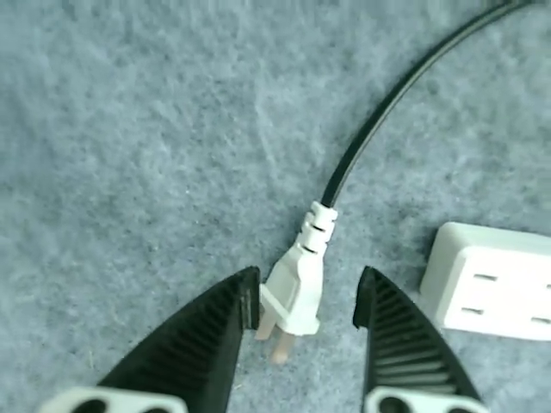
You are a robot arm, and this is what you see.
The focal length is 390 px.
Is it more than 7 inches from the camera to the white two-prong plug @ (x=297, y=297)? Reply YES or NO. NO
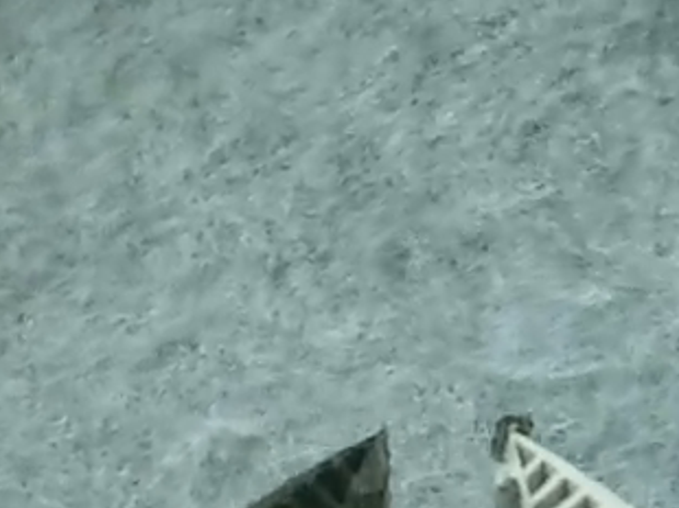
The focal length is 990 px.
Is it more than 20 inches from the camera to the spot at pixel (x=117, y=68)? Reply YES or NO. NO
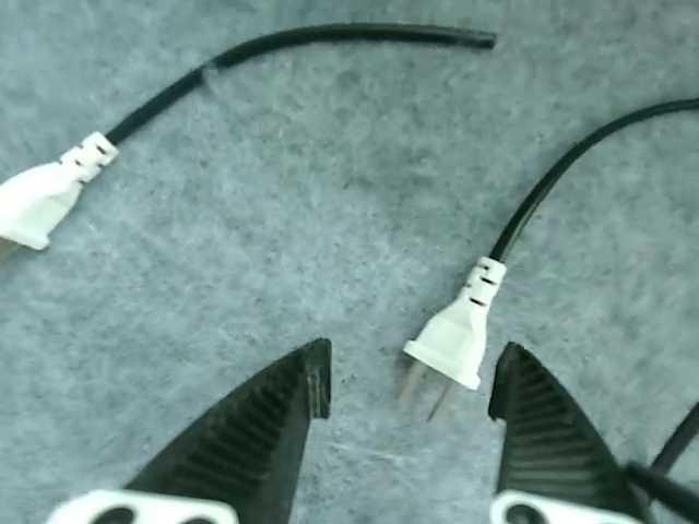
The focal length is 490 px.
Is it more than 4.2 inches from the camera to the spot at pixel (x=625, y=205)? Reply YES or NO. YES
